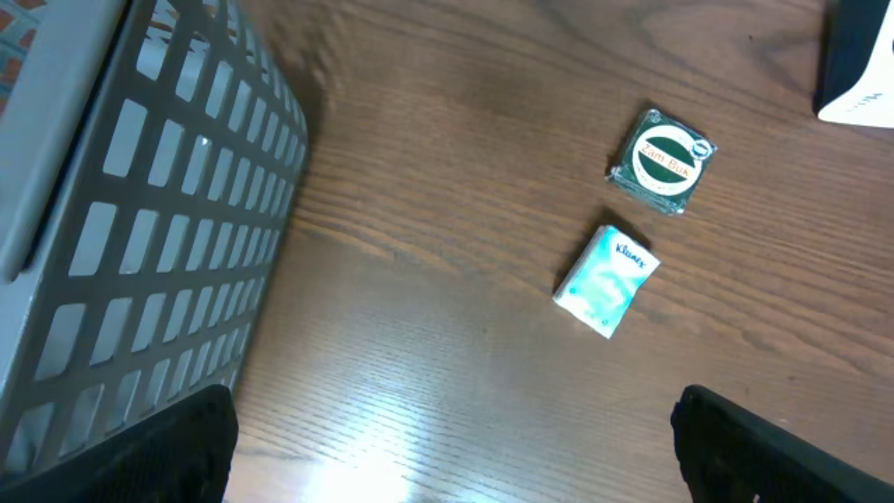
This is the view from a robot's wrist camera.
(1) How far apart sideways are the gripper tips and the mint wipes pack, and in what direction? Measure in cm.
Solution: That's 12.7 cm right.
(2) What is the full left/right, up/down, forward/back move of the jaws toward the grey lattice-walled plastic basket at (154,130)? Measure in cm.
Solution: I'd say 11.1 cm left, 3.9 cm up and 10.1 cm forward.
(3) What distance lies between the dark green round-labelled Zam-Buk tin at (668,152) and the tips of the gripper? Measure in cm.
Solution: The dark green round-labelled Zam-Buk tin is 33.5 cm away.
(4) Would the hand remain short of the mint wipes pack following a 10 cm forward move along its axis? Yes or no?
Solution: Yes
